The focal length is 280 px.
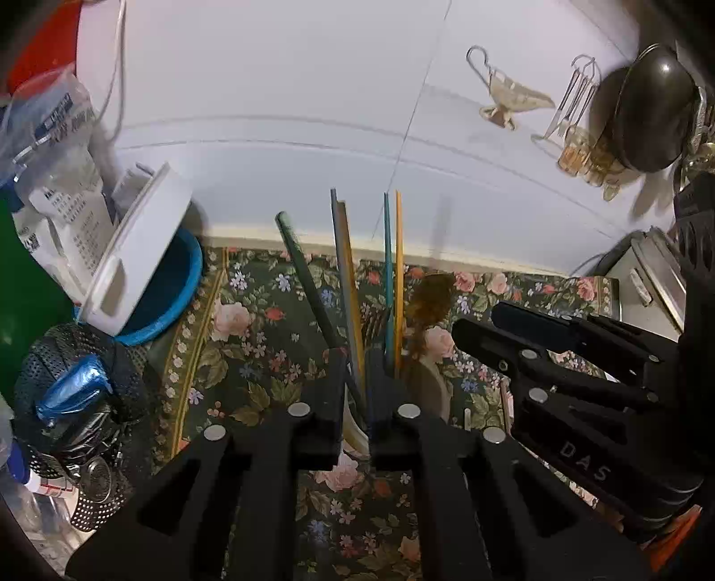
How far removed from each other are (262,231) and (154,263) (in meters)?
0.186

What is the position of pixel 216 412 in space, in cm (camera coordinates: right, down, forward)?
(-14.5, 12.7, 23.4)

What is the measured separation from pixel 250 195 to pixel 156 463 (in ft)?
1.067

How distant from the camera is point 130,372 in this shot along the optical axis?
201 mm

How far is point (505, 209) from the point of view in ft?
1.124

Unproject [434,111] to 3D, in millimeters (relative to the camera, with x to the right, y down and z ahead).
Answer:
(80, -186, 238)

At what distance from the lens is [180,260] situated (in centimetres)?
29.0

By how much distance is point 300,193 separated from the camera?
31.1 cm

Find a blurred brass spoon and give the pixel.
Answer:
[429,309]

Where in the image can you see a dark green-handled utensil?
(309, 286)

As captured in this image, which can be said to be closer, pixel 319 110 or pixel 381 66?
pixel 381 66

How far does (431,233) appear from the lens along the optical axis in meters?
0.375

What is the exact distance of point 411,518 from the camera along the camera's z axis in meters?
0.203

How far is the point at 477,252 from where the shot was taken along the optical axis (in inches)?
16.03

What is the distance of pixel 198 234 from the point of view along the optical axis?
0.331 metres

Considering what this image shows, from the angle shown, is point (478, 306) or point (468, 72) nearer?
point (468, 72)

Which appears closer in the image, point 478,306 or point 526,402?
point 526,402

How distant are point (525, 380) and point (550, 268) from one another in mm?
490

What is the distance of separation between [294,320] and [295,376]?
0.072 metres
